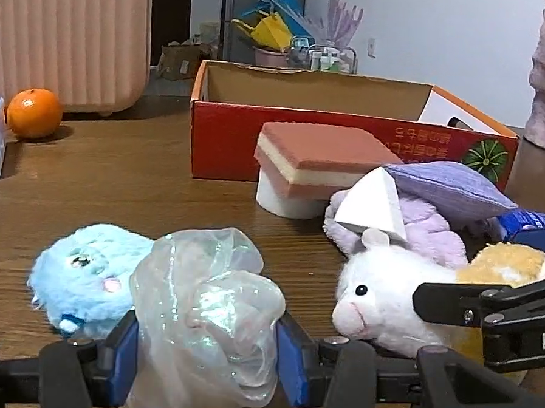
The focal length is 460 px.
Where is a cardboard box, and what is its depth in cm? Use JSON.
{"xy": [436, 112], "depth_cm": 54.7}
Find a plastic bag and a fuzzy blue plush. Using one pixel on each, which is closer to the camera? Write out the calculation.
Plastic bag: at (206, 312), depth ≈ 12.2 cm
Fuzzy blue plush: at (78, 279), depth ≈ 20.9 cm
Compare the depths: 12.2 < 20.9
Answer: plastic bag
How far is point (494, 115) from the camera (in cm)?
104.2
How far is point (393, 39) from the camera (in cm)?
162.5
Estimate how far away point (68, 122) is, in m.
0.536
